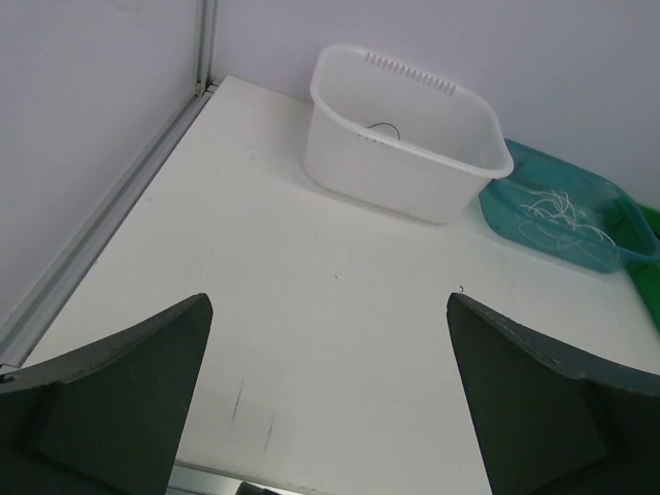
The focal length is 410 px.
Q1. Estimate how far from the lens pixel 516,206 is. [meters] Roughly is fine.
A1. 0.70 m

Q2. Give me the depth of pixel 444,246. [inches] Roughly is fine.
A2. 27 in

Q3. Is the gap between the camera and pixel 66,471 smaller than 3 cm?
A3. No

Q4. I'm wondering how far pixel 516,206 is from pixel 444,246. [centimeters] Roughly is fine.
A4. 14 cm

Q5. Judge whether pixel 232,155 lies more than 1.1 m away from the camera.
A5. No

